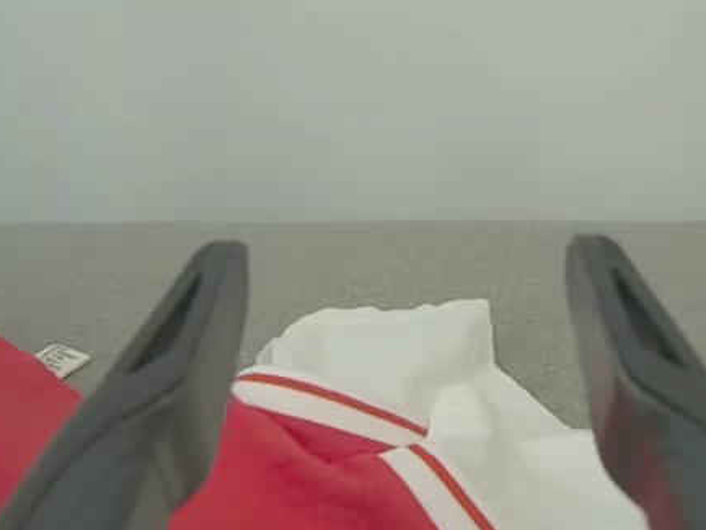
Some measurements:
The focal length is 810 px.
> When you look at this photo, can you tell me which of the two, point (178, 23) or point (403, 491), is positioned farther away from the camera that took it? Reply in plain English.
Between point (178, 23) and point (403, 491), the object deeper in the scene is point (178, 23).
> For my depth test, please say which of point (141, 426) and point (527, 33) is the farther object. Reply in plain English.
Of point (141, 426) and point (527, 33), the one farther from the camera is point (527, 33).
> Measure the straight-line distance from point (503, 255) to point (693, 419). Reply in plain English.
The straight-line distance between point (503, 255) and point (693, 419) is 38.6 centimetres.
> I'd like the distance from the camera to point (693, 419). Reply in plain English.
Point (693, 419) sits 7.9 centimetres from the camera.
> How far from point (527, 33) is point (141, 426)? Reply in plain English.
The segment joining point (141, 426) and point (527, 33) has a length of 58.4 centimetres.
